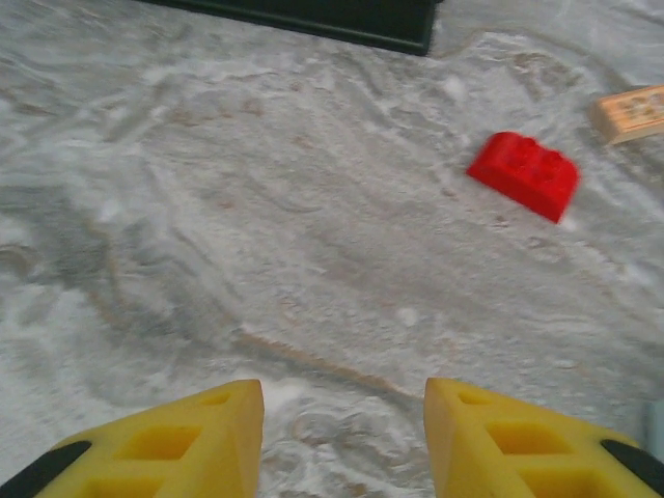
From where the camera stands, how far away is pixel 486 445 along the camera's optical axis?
6.2 centimetres

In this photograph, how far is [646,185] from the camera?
0.852 ft

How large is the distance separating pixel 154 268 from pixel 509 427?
199mm

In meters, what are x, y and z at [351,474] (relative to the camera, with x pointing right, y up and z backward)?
(0.006, -0.102, -0.184)

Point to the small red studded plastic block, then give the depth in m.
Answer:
[524, 174], 0.235 m

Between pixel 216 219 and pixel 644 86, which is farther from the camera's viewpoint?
pixel 644 86

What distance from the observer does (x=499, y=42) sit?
1.014 feet

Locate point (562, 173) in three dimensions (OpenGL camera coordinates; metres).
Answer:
(0.133, 0.045, -0.237)

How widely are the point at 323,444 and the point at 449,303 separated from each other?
97 mm

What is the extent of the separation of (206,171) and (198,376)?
12.0 cm

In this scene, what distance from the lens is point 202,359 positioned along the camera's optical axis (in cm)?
20.1

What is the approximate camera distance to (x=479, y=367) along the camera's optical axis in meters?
0.206

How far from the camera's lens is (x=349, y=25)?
0.292 meters

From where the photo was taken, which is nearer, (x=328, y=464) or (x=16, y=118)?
(x=328, y=464)

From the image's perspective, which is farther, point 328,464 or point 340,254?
point 340,254

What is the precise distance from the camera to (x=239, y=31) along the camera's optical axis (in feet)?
0.982

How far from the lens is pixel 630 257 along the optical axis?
237 millimetres

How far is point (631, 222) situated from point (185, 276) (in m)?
0.266
